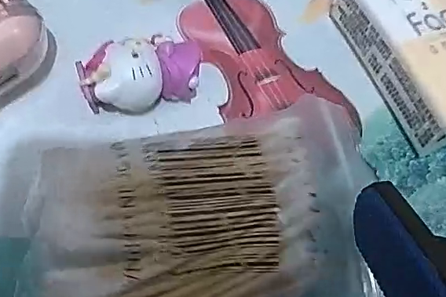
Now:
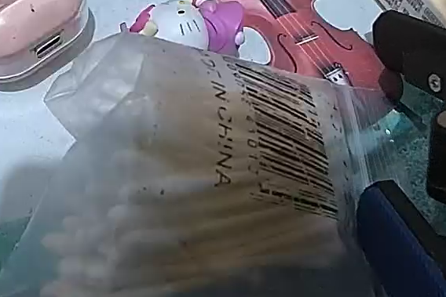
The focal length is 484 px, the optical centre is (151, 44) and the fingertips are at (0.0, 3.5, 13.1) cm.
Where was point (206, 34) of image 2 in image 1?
[160, 79]
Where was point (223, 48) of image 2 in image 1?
[176, 93]
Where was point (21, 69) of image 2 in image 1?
out of view
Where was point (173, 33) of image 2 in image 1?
[125, 78]
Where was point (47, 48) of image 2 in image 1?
[4, 82]
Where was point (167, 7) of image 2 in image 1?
[123, 48]
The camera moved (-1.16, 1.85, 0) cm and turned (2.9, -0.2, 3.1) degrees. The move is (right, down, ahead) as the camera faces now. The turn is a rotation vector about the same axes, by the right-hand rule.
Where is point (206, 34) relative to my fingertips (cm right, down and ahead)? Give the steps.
Same point in image 1: (160, 79)
Lens distortion: small
With the camera's turn undone = (160, 79) rotated by (-2.9, 0.2, -3.1) degrees = (164, 103)
Shift in y = 103 - 34 = 69 px
Pixels from centre = 103 - 44 = 59 px
Depth = (focal length * move down - pixels from centre * move ahead) / shift = (484 * 1.85 - 59 * 0) / 69 = (895.4 - 0) / 69 = 895.4 / 69 = 13.0 cm
Right of the camera = (x - centre x) * depth / focal length = (206 - 151) * 13.0 / 484 = 1.5 cm
Down from the camera = (y - centre y) * depth / focal length = (34 - 44) * 13.0 / 484 = -0.3 cm
From the fingertips = (right, down, depth) - fingertips = (1.5, -0.3, 13.0) - (0.0, 3.5, 13.1) = (1.5, -3.8, -0.1) cm
Between the fingers? no
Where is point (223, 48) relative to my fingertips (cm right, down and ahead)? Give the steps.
Same point in image 1: (176, 93)
Lens distortion: small
With the camera's turn undone = (176, 93) rotated by (-2.9, 0.2, -3.1) degrees = (181, 116)
Shift in y = 116 - 48 = 68 px
Pixels from centre = 116 - 44 = 72 px
Depth = (focal length * move down - pixels from centre * move ahead) / shift = (484 * 1.85 - 72 * 0) / 68 = (895.4 - 0) / 68 = 895.4 / 68 = 13.2 cm
Right of the camera = (x - centre x) * depth / focal length = (223 - 151) * 13.2 / 484 = 2.0 cm
Down from the camera = (y - centre y) * depth / focal length = (48 - 44) * 13.2 / 484 = 0.1 cm
From the fingertips = (right, down, depth) - fingertips = (2.0, 0.1, 13.2) - (0.0, 3.5, 13.1) = (2.0, -3.4, 0.1) cm
Between the fingers? no
